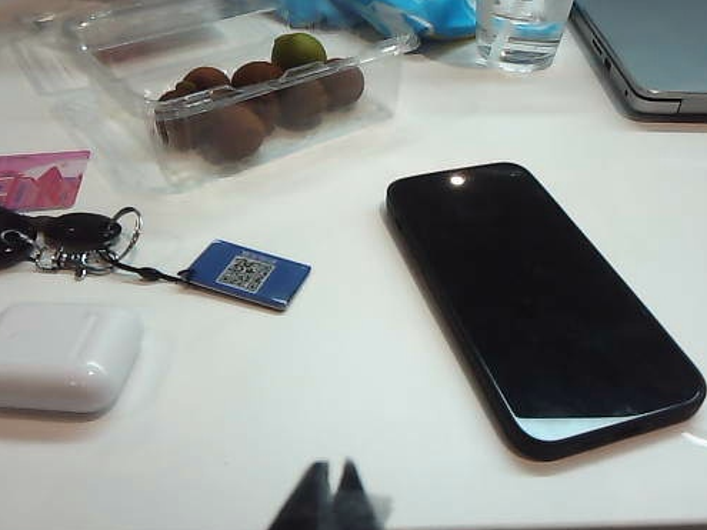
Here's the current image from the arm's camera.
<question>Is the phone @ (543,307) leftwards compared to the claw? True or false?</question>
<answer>False.</answer>
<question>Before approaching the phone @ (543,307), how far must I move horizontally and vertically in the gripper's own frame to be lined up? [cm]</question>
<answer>Move 7.0 cm right and 8.2 cm down.</answer>
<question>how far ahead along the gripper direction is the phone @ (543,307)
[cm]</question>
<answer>15.9 cm from the fingertips.</answer>
